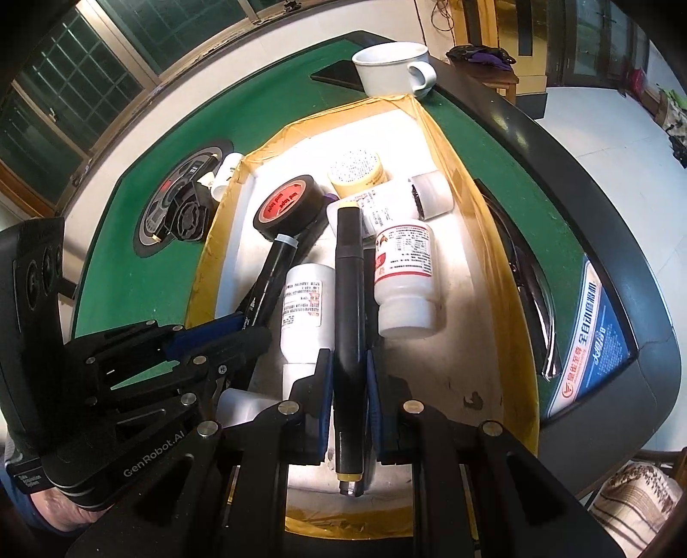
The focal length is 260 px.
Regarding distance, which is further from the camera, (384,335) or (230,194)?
(230,194)

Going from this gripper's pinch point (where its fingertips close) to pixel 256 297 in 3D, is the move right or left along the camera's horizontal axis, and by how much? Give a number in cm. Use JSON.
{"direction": "left", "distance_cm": 5.4}

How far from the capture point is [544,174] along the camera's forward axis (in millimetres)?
151

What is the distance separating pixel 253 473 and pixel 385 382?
0.055 meters

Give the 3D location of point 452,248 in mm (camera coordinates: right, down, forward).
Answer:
(65, -24, 148)

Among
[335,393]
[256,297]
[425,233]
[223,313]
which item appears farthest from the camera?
[223,313]

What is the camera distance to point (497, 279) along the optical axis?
10.3 centimetres

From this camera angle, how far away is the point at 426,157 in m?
0.177

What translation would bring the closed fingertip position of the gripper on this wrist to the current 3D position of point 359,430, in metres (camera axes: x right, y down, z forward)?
(0.006, 0.024, -0.028)

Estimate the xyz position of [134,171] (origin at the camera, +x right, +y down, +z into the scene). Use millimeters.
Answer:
(-596, -337, 516)

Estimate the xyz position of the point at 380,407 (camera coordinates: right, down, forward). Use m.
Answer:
(0.011, 0.037, 0.077)

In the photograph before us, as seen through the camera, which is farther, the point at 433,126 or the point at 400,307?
the point at 433,126

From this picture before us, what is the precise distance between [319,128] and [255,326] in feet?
0.635

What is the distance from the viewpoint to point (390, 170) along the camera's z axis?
0.187 m

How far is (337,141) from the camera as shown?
0.720 feet

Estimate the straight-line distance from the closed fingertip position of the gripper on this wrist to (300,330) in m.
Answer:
0.028

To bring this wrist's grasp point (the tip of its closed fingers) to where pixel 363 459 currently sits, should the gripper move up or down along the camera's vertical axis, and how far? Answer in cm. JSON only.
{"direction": "down", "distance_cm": 3.9}

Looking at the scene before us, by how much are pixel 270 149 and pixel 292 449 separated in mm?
255

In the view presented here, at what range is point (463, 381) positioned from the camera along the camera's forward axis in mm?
120

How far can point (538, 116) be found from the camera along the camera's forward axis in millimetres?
1022

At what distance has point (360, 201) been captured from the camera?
0.496 feet

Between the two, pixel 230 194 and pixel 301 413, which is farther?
pixel 230 194

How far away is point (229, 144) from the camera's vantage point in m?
0.316

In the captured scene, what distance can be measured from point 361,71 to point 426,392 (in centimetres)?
29.7

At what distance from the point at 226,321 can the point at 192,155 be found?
1.263ft

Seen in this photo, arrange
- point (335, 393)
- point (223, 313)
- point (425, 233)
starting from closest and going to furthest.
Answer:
point (335, 393) → point (425, 233) → point (223, 313)

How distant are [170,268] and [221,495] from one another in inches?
10.47
